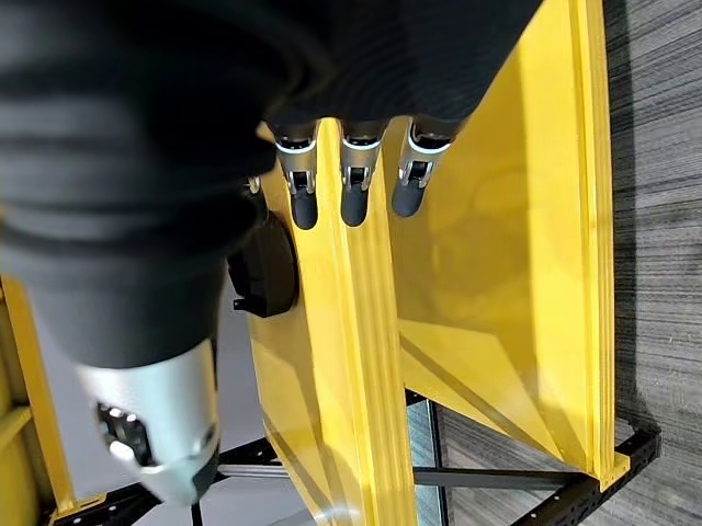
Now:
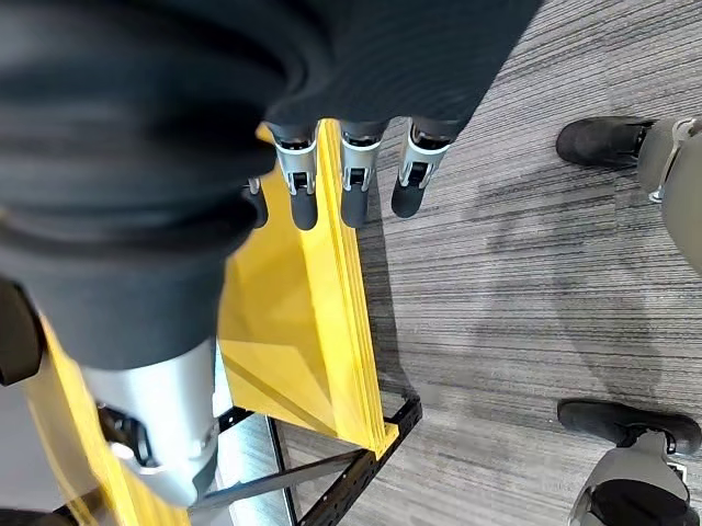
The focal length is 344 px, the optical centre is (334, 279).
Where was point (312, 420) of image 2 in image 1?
[504, 422]
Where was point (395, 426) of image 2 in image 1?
[626, 458]
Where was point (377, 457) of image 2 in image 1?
[602, 488]
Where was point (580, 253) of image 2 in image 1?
out of view
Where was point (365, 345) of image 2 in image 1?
[606, 345]
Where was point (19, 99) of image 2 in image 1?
on the gripper
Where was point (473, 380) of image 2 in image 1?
out of view
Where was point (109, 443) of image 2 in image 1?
on the gripper
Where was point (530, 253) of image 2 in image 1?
out of view
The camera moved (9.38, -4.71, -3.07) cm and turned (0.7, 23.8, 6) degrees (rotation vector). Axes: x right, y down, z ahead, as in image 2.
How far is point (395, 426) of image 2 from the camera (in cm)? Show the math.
Match in image 1: (626, 458)
Lens distortion: small
Without the rotation = (626, 458) rotated by (-0.7, -23.8, -6) degrees = (450, 406)
Shift in x = 450 − 395 = 55 px
Pixels from centre = 450 − 334 = 116 px
Depth = (focal length × move right − pixels from centre × move ahead) / shift = (344 × 9.38 − 116 × (-3.07)) / 55 = (3226.72 − (-356.12)) / 55 = 3582.84 / 55 = 65.1 cm
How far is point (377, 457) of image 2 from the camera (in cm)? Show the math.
Match in image 1: (602, 488)
Lens distortion: small
Without the rotation = (602, 488) rotated by (-0.7, -23.8, -6) degrees = (437, 435)
Shift in x = 437 − 377 = 60 px
Pixels from centre = 437 − 334 = 103 px
Depth = (focal length × move right − pixels from centre × move ahead) / shift = (344 × 9.38 − 103 × (-3.07)) / 60 = (3226.72 − (-316.21)) / 60 = 3542.93 / 60 = 59.0 cm
